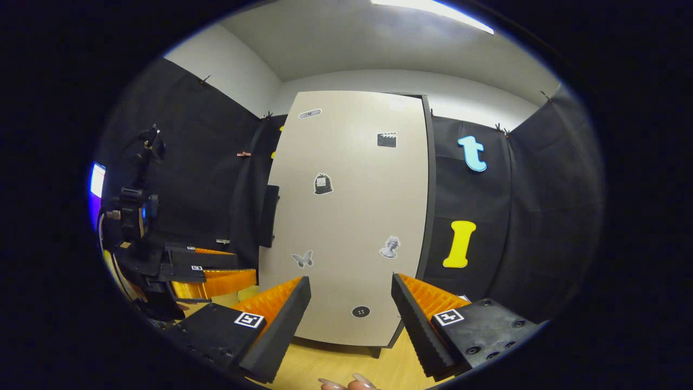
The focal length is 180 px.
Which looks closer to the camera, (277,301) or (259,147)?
(277,301)

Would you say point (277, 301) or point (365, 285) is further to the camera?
point (365, 285)

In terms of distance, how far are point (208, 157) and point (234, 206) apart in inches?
17.08

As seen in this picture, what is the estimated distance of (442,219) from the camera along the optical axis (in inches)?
30.96

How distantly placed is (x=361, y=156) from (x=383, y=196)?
116 millimetres

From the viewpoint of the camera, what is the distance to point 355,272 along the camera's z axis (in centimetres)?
33.6

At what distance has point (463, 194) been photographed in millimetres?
784

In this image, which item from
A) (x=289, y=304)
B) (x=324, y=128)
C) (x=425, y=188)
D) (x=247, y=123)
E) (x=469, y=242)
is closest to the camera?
(x=289, y=304)

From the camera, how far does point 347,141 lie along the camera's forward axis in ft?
1.302

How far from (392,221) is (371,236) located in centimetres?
5.3

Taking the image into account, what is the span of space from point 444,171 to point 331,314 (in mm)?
903

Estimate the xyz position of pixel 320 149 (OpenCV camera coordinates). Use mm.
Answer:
(-68, -140, 412)

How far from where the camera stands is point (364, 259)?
1.101 feet

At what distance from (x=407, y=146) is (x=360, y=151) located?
0.109 m

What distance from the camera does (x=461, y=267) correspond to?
0.696m

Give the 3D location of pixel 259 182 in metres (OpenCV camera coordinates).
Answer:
(-0.580, -0.123, 1.035)

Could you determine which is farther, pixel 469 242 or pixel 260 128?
pixel 260 128

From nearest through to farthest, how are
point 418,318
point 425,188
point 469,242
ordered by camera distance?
1. point 418,318
2. point 425,188
3. point 469,242

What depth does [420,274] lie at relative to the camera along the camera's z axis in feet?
0.940

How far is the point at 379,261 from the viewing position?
32.4 cm

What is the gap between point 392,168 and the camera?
13.83 inches

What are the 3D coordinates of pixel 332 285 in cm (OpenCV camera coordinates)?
(-3.5, 21.8, 34.4)

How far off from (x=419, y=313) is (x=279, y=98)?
6.450ft
